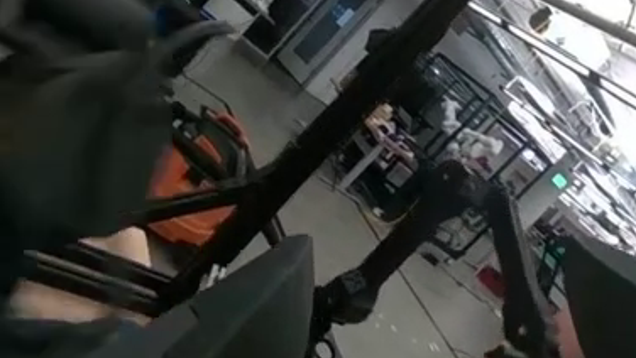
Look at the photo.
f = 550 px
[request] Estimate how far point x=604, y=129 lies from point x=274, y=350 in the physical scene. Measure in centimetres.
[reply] ~519.1cm
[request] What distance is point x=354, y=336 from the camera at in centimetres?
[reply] About 339.1cm.
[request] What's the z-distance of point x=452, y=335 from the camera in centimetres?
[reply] Estimated at 461.6cm.
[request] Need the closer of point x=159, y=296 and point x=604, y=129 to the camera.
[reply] Point x=159, y=296 is closer to the camera.
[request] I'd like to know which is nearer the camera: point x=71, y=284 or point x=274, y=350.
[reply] That would be point x=274, y=350.
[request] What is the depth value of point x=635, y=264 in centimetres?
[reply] 8.1cm.
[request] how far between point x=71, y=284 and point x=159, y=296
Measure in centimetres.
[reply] I'd say 11.5cm.
